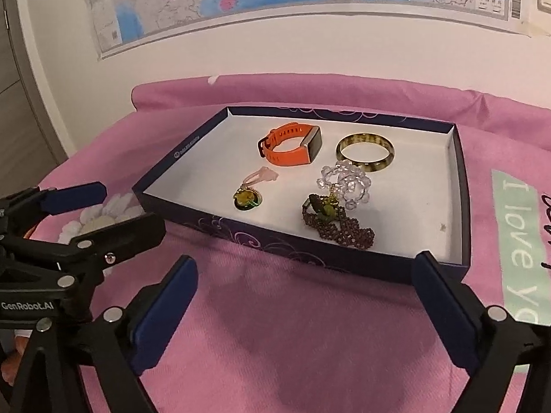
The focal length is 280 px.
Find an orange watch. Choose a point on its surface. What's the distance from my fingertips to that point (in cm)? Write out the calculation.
Where the fingertips would meet: at (305, 258), depth ≈ 12.9 cm
Orange watch: at (303, 155), depth ≈ 27.9 cm
Ahead = object depth − fingertip depth = 27.9 − 12.9 = 15.0 cm
Right of the fingertips ≈ -0.1 cm
Down from the fingertips ≈ -6.3 cm
Total distance = √(ahead² + right² + down²) = √(15.0² + (-0.1)² + (-6.3)²) = 16.3 cm
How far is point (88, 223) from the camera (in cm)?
25.2
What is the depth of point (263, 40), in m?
0.40
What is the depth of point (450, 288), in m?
0.08
